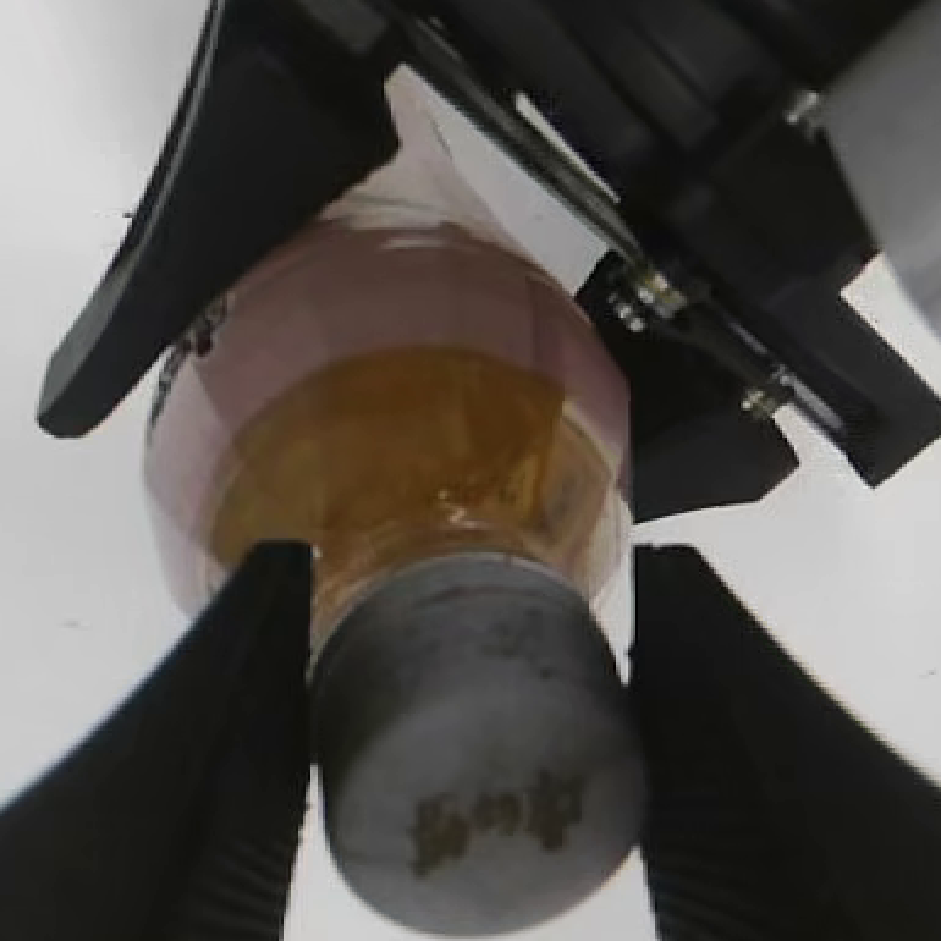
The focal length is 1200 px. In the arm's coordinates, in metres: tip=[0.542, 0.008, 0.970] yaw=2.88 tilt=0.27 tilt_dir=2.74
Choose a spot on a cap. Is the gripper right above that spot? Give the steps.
Cap: at (482, 778)
Where the gripper would land: (478, 645)
Offset right in the image ≈ -0.006 m
Offset up in the image ≈ 0.009 m, after correcting for the viewing angle (in raw pixels, the point is below the landing spot)
Image right, in the arm's axes = (cos(yaw), sin(yaw)) = (cos(2.88), sin(2.88)) = (-0.966, 0.259)
Image up, in the arm's axes = (-sin(yaw), cos(yaw)) = (-0.259, -0.966)
Move = offset right · image right + offset up · image up = -0.006 · (-0.966, 0.259) + 0.009 · (-0.259, -0.966) = (0.003, -0.010) m
New position = tip + move = (0.542, 0.008) + (0.003, -0.010) = (0.545, -0.002) m
Length of the move = √(0.003² + (-0.010)²) = 0.010 m
Lined up (within 0.02 m)? 0.010 < 0.02, so yes
